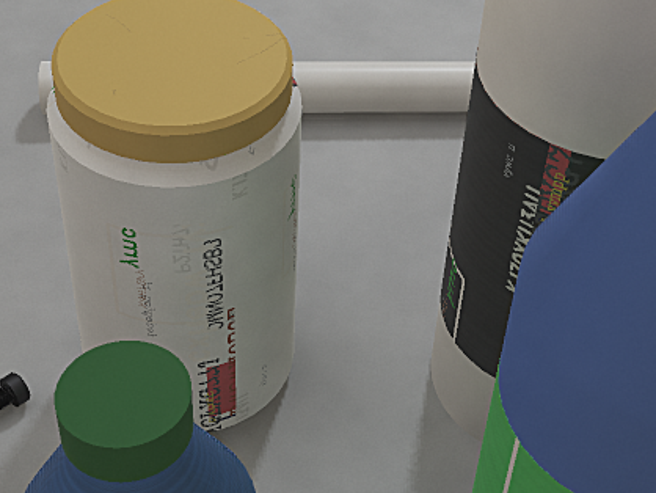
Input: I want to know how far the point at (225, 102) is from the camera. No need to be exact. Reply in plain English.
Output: I'd estimate 383 millimeters.
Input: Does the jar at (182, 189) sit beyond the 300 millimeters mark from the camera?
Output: yep
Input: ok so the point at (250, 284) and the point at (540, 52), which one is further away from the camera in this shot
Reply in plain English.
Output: That's the point at (250, 284).
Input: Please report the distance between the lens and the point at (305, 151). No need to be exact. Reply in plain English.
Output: Looks like 598 millimeters.
